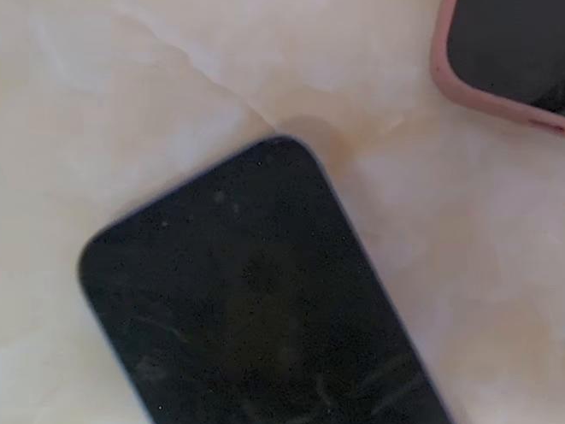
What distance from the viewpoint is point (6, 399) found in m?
0.16

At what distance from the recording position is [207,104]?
0.552 feet

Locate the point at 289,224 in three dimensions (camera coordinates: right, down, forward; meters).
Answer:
(0.002, 0.004, 0.155)

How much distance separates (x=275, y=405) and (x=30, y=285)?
0.07 metres

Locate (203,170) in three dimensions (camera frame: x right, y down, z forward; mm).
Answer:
(-22, -10, 166)

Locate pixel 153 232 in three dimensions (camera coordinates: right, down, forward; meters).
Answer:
(-0.034, 0.006, 0.153)

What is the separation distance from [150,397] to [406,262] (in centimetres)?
7.9

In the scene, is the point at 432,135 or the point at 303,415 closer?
the point at 303,415

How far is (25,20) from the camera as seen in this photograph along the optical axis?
16.9 centimetres

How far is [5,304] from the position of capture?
15.9 cm

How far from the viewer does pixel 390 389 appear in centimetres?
15.1

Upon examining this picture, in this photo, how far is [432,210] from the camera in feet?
0.55

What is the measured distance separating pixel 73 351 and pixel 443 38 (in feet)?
0.43

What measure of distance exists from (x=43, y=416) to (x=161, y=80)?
9.3 cm

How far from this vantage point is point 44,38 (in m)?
0.17

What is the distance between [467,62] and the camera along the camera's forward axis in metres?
0.16

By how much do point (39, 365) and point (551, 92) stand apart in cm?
16.0

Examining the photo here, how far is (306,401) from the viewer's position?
15.0 cm

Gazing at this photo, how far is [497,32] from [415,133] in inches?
1.34
